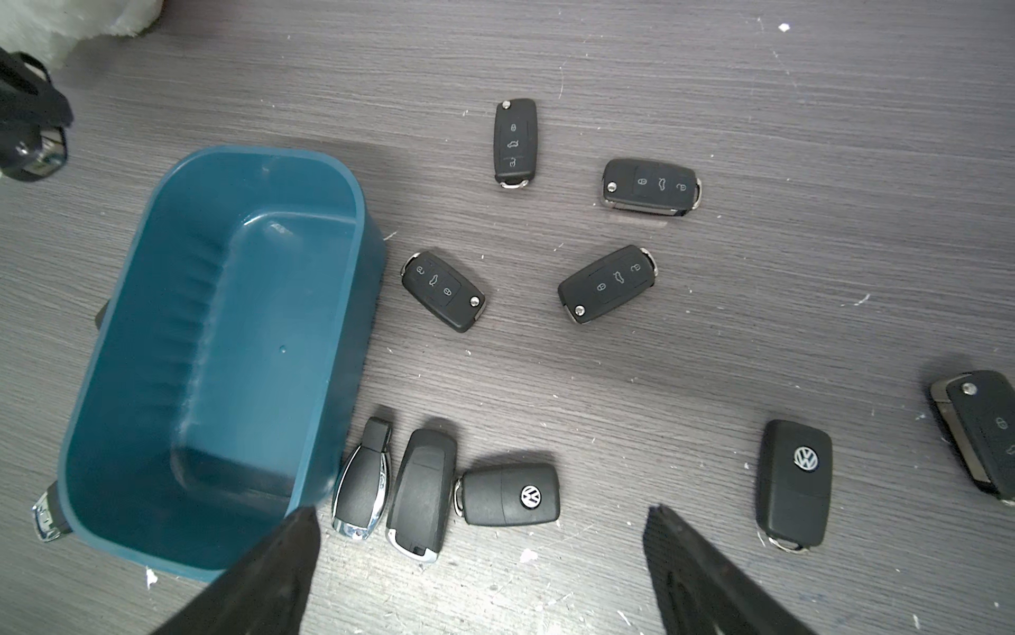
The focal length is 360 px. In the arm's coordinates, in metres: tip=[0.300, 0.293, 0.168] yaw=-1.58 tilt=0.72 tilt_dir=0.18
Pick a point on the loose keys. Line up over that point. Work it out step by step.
Loose keys: pixel (509, 495)
Going straight down, the gripper lands at: (533, 458)
Error right in the image ≈ -0.015 m
Error up in the image ≈ -0.021 m
Image right, in the arm's axes = (cos(yaw), sin(yaw)) = (cos(-1.58), sin(-1.58)) = (-0.009, -1.000)
Image up, in the arm's axes = (-sin(yaw), cos(yaw)) = (1.000, -0.009)
Move = error right × image right + error up × image up = -0.015 × (-0.009, -1.000) + (-0.021) × (1.000, -0.009) = (-0.021, 0.015) m
Target = tip + move = (0.300, 0.293) + (-0.021, 0.015) = (0.279, 0.308) m
Distance to move = √((-0.021)² + 0.015²) = 0.026 m
Lined up already (within 0.02 m)? 0.026 ≥ 0.02, so no
